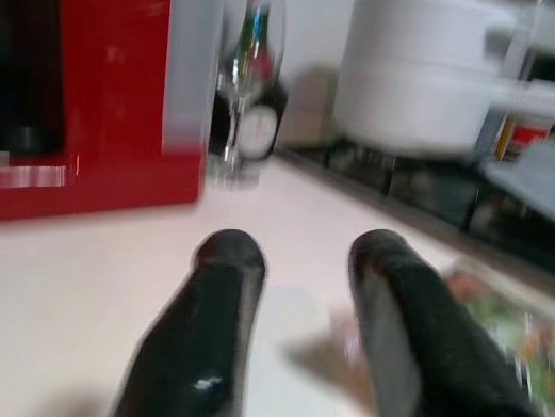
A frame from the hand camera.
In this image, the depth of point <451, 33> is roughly 17.5 inches.
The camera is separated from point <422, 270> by 3.2 inches.
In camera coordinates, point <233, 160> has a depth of 18.1 inches.
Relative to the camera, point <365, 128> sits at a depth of 19.8 inches.
